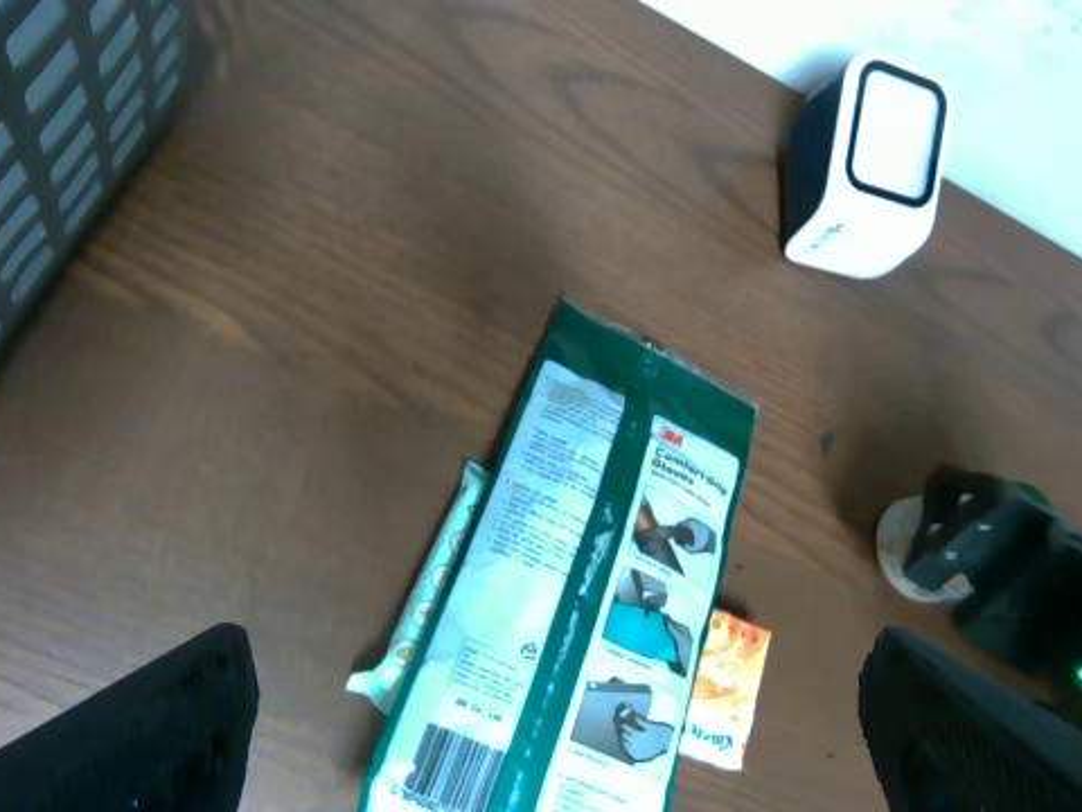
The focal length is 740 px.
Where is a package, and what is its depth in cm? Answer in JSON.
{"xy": [535, 722], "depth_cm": 32.5}
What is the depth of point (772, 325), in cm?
49.3
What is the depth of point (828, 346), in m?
0.507
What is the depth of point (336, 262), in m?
0.397
